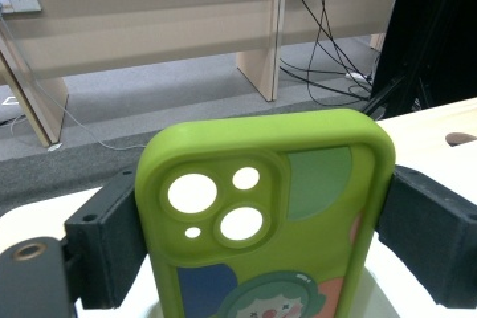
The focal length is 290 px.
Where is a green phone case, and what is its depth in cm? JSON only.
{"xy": [265, 219], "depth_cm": 8.6}
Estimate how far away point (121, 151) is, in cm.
138.0
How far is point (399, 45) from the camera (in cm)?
120.8
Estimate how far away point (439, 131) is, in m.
0.39
